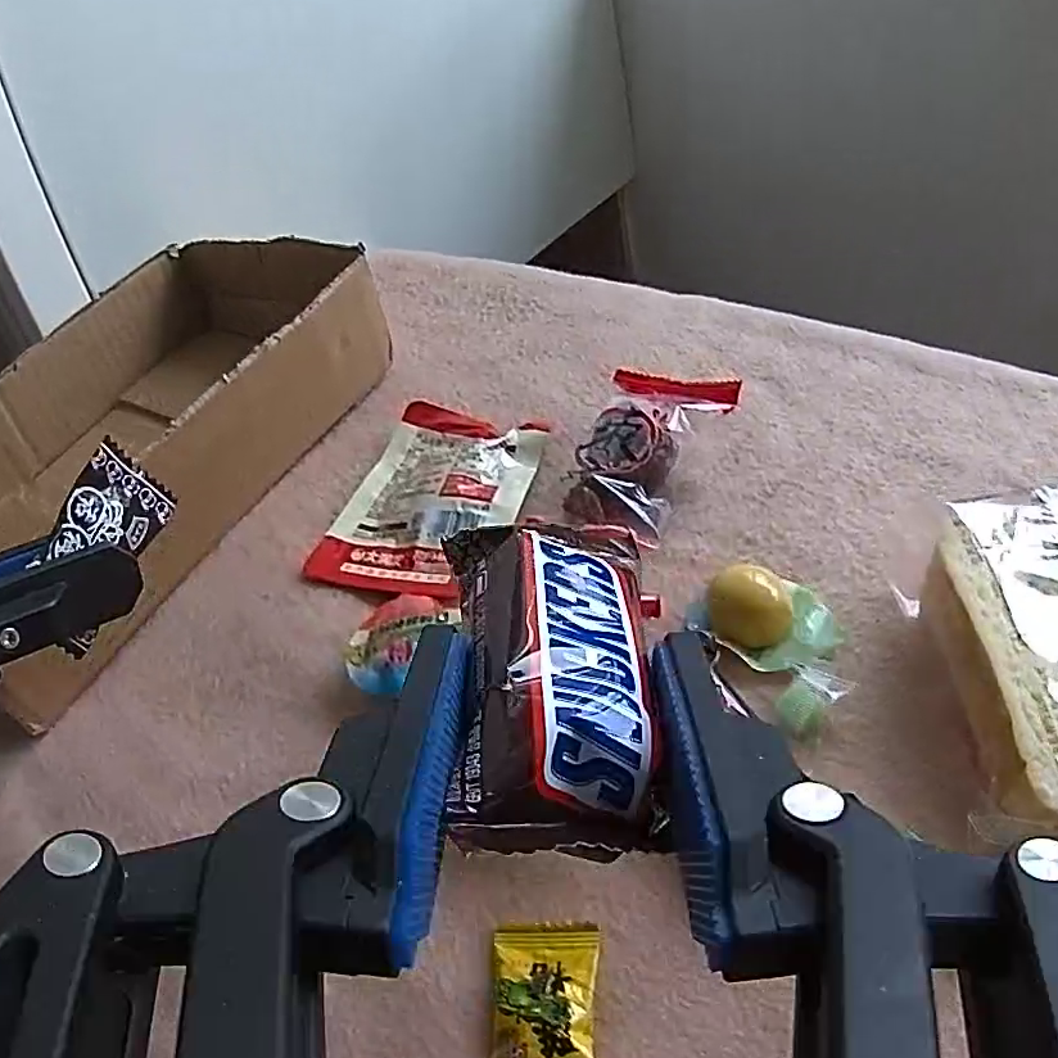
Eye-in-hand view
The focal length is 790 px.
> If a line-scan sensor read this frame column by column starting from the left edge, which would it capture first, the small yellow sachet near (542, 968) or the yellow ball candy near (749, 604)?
the small yellow sachet
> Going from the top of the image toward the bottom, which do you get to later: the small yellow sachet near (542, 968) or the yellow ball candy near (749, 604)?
the small yellow sachet
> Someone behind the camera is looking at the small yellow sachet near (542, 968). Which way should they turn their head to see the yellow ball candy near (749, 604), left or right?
right
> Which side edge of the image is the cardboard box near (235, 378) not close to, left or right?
right
